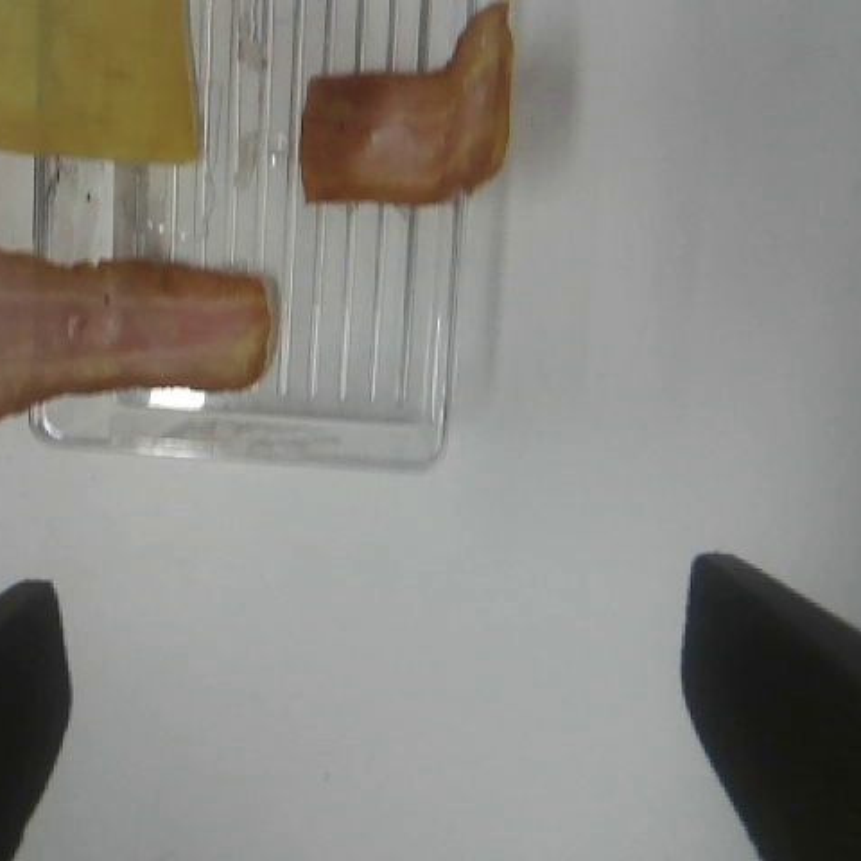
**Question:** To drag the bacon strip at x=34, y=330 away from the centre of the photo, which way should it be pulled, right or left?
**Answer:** left

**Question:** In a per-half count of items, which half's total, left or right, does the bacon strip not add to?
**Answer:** right

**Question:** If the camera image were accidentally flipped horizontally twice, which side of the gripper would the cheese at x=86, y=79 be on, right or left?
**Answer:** left

